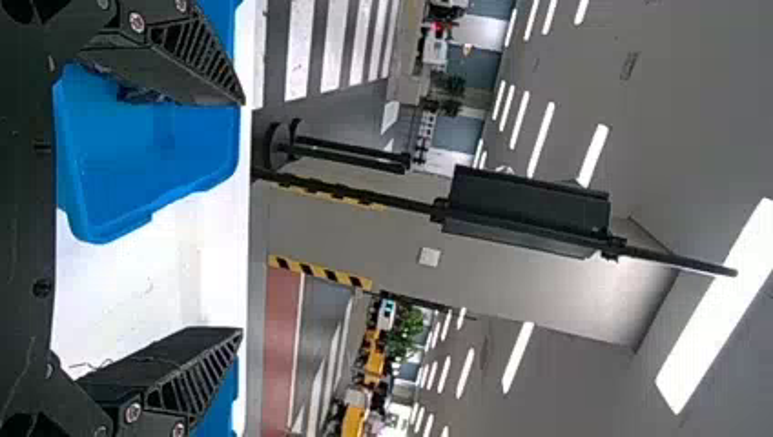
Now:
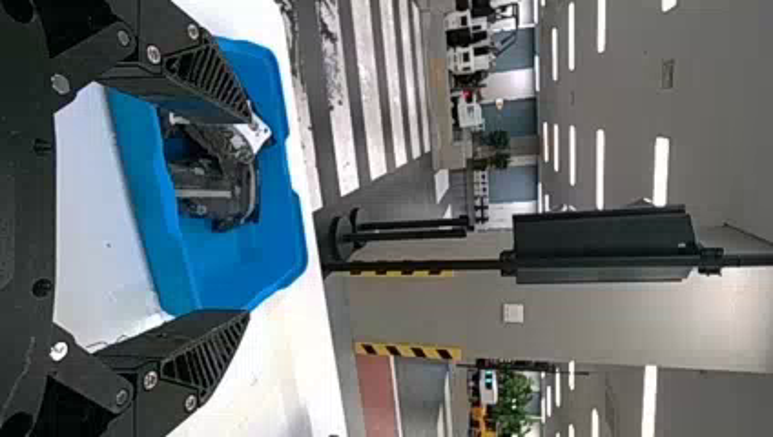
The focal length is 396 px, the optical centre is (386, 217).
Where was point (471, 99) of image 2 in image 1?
[440, 35]
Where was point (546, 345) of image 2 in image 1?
[448, 290]
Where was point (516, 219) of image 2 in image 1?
[458, 169]
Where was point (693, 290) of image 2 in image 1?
[587, 268]
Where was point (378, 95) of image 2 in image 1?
[347, 0]
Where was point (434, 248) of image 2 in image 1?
[369, 179]
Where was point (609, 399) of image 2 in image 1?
[487, 343]
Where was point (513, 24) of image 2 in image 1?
out of view
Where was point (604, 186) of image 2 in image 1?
[539, 157]
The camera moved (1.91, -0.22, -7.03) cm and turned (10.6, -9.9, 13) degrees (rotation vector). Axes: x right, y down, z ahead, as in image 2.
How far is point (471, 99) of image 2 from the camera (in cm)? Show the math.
In image 1: (440, 35)
Lens distortion: small
Corrected for the turn = (440, 35) rotated by (-10.6, 9.9, -13) degrees = (472, 99)
Parallax in x = 472 − 471 = 1 px, too small to triangulate
Estimated depth ≈ 948.4 cm
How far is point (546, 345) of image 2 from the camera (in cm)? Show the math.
In image 1: (448, 290)
Lens distortion: small
Corrected for the turn = (448, 290) rotated by (-10.6, 9.9, -13) degrees = (551, 348)
Parallax in x = 551 − 546 = 5 px, too small to triangulate
Estimated depth ≈ 257.8 cm
